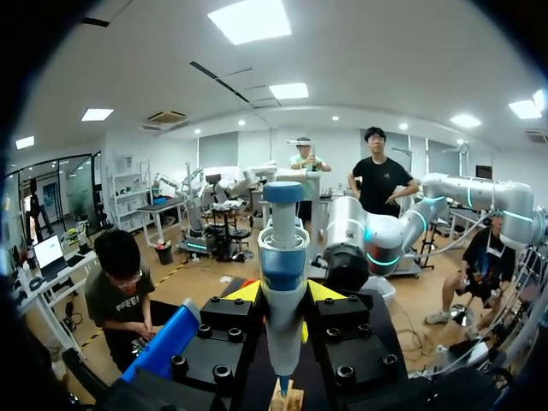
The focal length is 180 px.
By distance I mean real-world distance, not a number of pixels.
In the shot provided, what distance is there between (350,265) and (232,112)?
4083mm

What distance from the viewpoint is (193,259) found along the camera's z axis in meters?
2.465

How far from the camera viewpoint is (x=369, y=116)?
3316 millimetres

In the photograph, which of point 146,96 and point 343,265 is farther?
point 146,96

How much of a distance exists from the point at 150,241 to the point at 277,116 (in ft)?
12.993

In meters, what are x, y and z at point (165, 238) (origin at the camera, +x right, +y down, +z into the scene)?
(-2.399, 0.505, 3.163)

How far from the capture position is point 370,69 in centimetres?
157.5

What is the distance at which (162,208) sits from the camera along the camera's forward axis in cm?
258.1

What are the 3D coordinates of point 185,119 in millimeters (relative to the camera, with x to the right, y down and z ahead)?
(-2284, -2227, 3416)

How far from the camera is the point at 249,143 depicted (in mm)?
5317

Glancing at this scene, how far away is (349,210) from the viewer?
0.440 meters

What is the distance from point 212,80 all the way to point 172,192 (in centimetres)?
363.2

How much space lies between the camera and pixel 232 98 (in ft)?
9.025

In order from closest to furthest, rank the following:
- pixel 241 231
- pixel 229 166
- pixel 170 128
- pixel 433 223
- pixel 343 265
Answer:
1. pixel 343 265
2. pixel 433 223
3. pixel 241 231
4. pixel 170 128
5. pixel 229 166

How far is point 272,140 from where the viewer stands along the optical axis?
16.907ft

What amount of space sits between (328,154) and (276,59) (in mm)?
3570

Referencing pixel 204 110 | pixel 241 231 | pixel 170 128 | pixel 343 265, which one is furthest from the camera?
pixel 170 128

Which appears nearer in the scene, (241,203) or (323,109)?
(241,203)

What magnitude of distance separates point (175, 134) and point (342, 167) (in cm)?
512.9

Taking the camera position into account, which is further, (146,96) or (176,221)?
(176,221)

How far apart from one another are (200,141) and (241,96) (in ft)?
12.256

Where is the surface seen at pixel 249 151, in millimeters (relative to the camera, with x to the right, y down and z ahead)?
(-1022, -1959, 5373)

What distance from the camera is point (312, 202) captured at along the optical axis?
2.480 m
